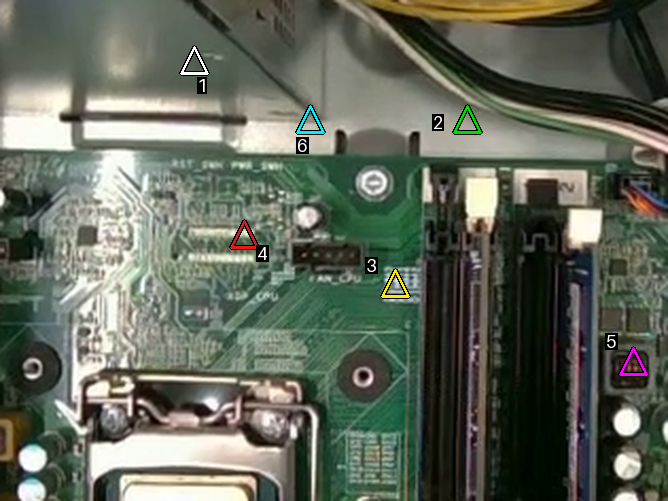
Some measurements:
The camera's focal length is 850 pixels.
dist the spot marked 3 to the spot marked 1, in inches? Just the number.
3.1
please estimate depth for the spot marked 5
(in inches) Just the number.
7.0
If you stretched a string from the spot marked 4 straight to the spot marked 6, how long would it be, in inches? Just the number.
1.2
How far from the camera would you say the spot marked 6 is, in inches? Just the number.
7.7
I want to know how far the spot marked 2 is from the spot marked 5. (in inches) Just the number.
2.6
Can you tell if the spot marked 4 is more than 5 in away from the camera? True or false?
true
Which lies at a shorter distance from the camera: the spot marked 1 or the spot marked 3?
spot marked 1
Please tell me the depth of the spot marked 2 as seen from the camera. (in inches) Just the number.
7.7
